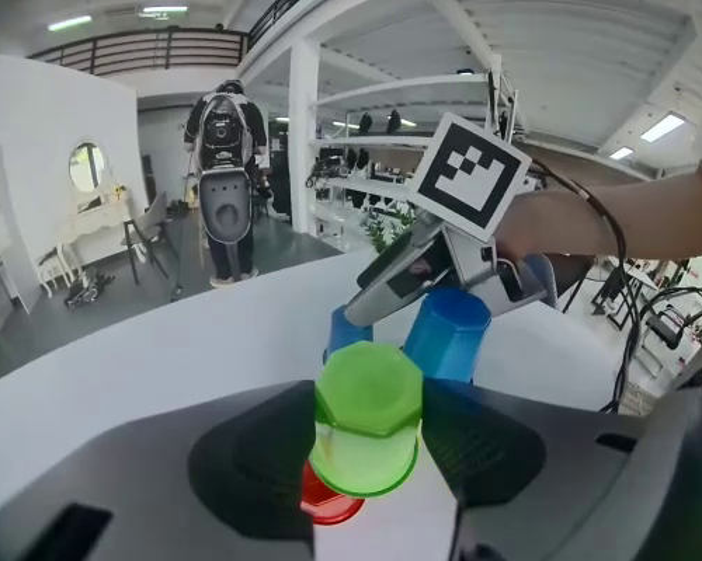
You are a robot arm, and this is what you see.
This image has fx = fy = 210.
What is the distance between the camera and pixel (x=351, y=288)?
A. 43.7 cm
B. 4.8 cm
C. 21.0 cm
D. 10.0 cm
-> A
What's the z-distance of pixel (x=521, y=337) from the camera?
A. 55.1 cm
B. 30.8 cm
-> B
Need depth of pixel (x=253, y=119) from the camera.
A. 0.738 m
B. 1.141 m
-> B
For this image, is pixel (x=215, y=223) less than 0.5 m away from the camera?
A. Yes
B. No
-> B
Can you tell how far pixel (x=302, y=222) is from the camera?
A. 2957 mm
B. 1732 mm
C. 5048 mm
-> A
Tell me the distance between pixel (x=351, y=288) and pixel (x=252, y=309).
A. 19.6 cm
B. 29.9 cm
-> A
